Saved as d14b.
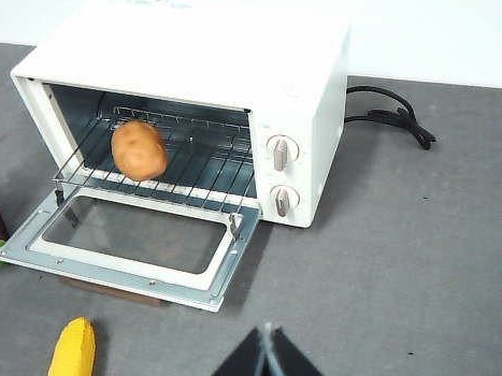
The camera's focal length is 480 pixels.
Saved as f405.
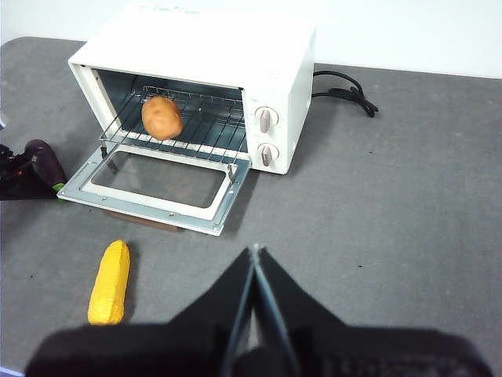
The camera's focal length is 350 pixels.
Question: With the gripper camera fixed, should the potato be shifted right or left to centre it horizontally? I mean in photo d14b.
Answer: right

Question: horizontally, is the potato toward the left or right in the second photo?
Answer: left

